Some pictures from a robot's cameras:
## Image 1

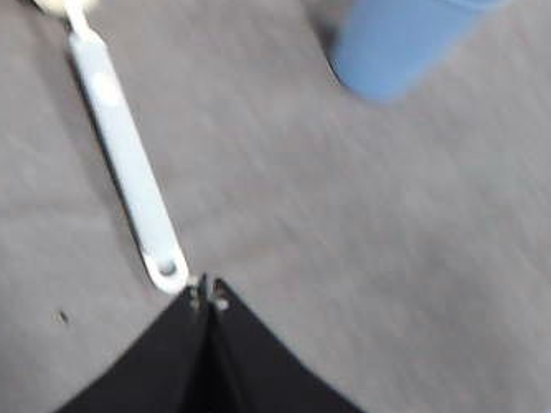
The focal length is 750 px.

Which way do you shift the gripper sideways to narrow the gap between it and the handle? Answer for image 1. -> left
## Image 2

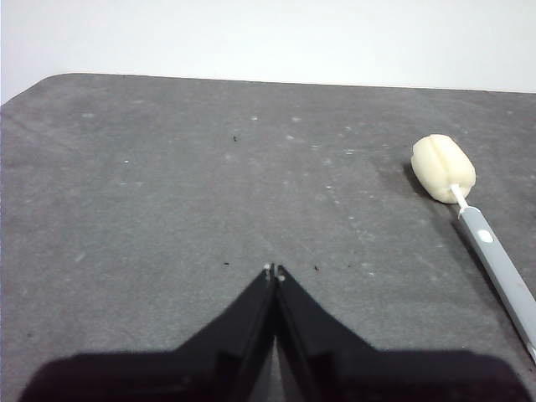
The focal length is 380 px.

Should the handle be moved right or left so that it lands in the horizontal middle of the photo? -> left
